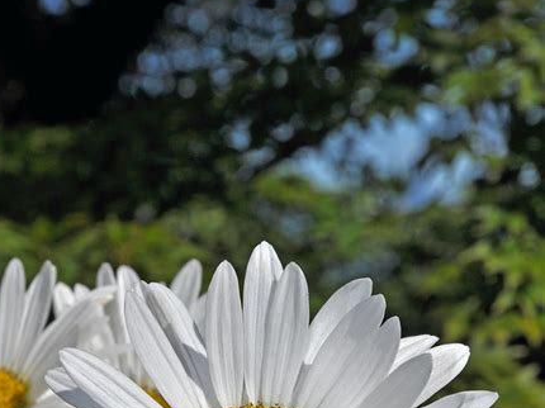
1. The elongated white petal located at (257, 313) is how far from the camera?
(a) 31 centimetres (b) 17 centimetres (c) 6 centimetres (d) 10 centimetres
(a) 31 centimetres
